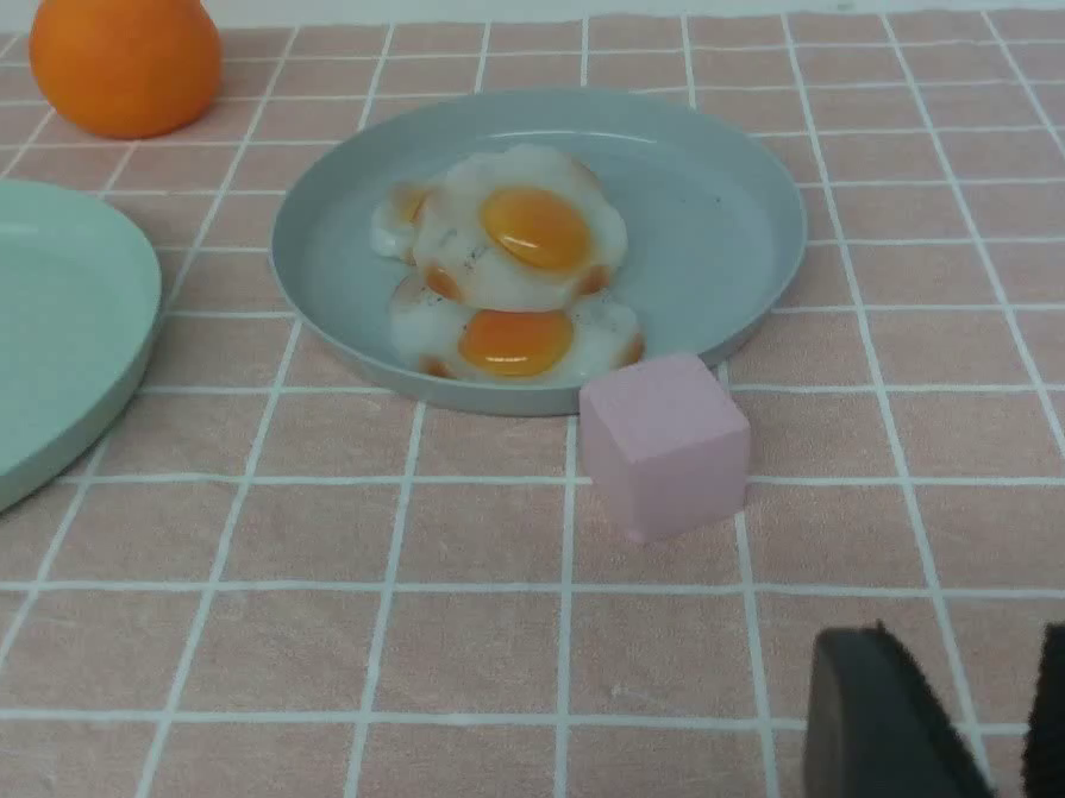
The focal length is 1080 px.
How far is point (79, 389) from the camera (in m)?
0.346
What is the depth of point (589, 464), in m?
0.308
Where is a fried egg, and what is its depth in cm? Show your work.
Location: (463, 343)
Endpoints: (389, 321), (642, 349)
Apparent size = sqrt((642 - 389)^2 + (349 - 321)^2) = 255 px
Physical size: about 8.6 cm
Depth = focal length * physical size / apparent size = 1080 * 8.6 / 255 = 36.4 cm
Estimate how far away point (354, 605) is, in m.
0.285
